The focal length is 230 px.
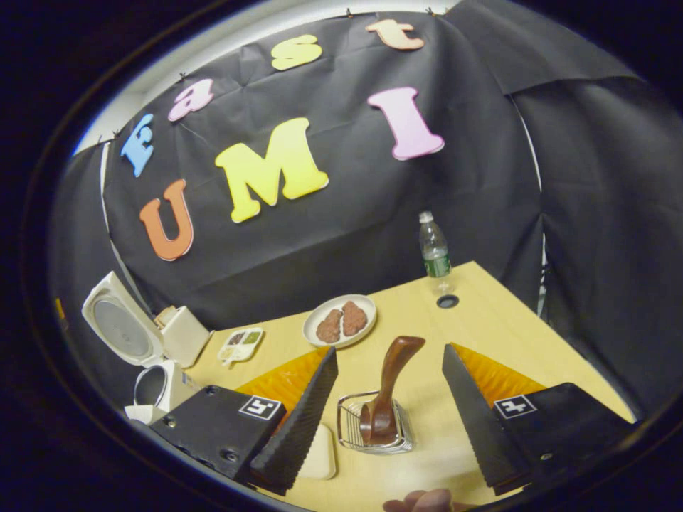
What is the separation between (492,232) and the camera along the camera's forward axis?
25.34 inches

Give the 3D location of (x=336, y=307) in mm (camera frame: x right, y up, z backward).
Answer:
(-15, -156, -601)

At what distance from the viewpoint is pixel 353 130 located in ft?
2.01

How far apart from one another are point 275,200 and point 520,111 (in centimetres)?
93.3

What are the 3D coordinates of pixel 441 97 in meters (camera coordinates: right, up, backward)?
(0.292, 0.613, -0.534)

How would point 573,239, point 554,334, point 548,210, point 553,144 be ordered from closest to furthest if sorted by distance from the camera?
point 554,334
point 553,144
point 573,239
point 548,210

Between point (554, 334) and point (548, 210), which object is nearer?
point (554, 334)

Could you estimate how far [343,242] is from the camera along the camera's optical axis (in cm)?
69.5

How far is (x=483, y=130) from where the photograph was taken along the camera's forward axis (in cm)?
54.9

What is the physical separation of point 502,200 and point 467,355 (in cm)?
73.7

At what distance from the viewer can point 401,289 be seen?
0.57 metres

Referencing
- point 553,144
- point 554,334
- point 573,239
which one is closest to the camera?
point 554,334

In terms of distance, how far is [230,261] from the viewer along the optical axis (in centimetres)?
73.9

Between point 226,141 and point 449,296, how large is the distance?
88.8cm

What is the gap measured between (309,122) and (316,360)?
0.75 meters

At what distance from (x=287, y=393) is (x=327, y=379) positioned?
3.6 cm

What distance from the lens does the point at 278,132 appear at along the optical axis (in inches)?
25.02

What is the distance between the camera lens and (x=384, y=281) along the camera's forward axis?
0.72m

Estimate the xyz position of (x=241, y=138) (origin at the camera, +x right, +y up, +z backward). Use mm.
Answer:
(-370, 452, -640)

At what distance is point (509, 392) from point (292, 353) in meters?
0.51

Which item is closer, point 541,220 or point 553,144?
point 553,144

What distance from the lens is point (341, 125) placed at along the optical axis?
0.62 m
